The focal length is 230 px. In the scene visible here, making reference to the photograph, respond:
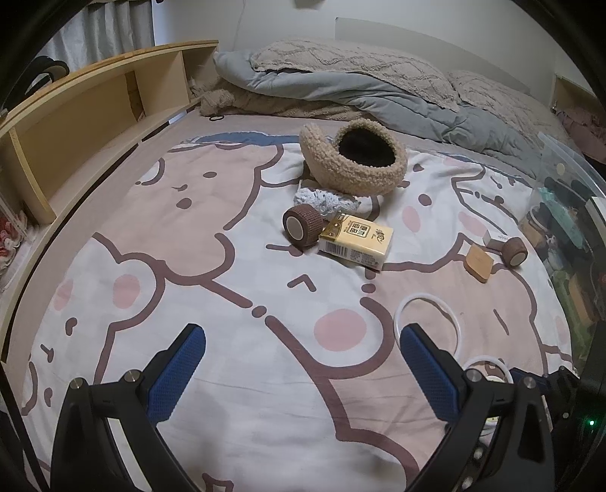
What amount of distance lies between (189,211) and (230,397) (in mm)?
249

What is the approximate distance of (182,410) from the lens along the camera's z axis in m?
0.141

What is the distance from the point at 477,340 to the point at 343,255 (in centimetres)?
17.4

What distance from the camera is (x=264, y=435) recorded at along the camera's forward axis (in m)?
0.135

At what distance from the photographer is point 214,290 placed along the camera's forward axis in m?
0.224

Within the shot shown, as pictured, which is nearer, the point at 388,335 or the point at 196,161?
the point at 388,335

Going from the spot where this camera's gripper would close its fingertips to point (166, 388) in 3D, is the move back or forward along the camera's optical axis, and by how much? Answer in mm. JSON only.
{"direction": "back", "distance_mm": 65}

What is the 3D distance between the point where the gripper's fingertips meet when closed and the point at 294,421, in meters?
0.088

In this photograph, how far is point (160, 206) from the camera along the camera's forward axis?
296 millimetres

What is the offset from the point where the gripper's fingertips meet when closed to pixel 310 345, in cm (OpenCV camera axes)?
(0.9, 3.8, 5.9)

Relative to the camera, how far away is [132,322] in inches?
7.20

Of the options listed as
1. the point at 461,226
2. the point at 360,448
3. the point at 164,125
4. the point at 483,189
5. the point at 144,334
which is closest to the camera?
the point at 360,448

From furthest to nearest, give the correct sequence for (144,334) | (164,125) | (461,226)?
(164,125) > (461,226) > (144,334)

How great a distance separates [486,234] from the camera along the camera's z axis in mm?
264

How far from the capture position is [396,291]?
21.9 cm

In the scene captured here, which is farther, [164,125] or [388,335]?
[164,125]

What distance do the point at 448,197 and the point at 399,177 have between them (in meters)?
0.127

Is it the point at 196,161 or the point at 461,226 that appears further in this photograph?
the point at 196,161

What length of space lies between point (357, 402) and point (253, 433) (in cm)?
8.3

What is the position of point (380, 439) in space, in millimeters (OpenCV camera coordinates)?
(60, 136, 130)

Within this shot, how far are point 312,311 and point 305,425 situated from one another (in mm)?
104

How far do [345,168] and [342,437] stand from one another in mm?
267

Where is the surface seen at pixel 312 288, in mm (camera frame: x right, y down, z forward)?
(12, 29, 231)

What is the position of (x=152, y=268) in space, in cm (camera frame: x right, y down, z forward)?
(-16.9, 1.0, 22.8)

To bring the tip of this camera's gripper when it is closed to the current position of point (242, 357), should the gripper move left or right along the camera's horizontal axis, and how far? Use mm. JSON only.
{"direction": "left", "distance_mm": 48}

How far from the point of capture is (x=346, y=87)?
51.2 centimetres

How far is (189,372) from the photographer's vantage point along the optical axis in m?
0.086
